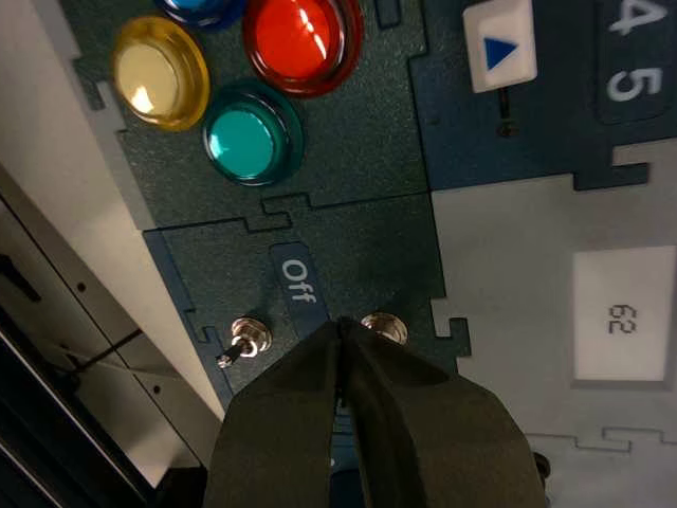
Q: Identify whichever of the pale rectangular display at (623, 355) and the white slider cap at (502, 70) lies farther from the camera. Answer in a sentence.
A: Of the pale rectangular display at (623, 355) and the white slider cap at (502, 70), the camera is farther from the pale rectangular display.
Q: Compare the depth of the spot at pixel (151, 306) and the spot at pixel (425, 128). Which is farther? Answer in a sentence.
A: Given the spot at pixel (151, 306) and the spot at pixel (425, 128), the farther one from the lens is the spot at pixel (151, 306).
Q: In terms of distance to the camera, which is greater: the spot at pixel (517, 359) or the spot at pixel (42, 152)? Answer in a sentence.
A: Between the spot at pixel (517, 359) and the spot at pixel (42, 152), the more distant from the lens is the spot at pixel (42, 152).
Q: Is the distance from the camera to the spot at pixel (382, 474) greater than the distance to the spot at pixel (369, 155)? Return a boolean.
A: false
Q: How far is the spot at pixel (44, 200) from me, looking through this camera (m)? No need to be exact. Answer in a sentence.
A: Seen from the camera, the spot at pixel (44, 200) lies at a depth of 0.29 m.
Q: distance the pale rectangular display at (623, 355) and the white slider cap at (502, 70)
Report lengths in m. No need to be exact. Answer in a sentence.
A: From the pale rectangular display at (623, 355) to the white slider cap at (502, 70) it is 0.10 m.
